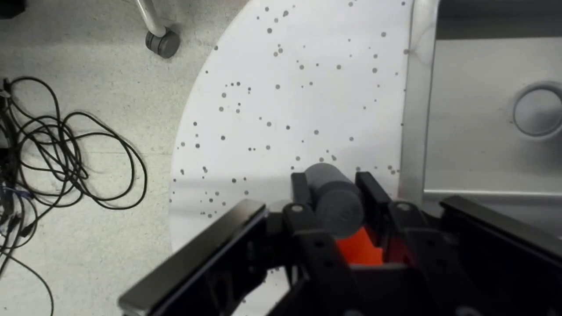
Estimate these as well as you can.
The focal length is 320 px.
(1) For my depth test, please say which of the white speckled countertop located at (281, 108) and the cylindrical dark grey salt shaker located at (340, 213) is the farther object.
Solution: The white speckled countertop.
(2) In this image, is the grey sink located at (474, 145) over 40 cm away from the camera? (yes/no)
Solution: No.
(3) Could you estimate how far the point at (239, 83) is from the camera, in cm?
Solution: 21.5 cm.
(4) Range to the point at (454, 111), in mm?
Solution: 262 mm.
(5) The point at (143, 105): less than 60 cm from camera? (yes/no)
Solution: No.
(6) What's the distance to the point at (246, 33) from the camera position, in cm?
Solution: 20.8 cm.
